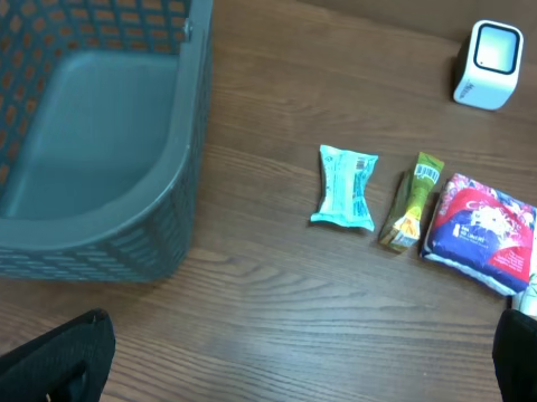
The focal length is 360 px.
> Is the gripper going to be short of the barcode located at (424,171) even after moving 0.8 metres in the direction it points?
No
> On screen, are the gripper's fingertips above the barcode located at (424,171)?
No
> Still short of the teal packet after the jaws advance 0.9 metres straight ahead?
No
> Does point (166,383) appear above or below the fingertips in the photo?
Below
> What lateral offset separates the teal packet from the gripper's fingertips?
Right: 0.071 metres
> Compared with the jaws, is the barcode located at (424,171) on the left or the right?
Right
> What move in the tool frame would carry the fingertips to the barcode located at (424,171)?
Right: 0.171 metres, then down: 0.108 metres, then forward: 0.392 metres
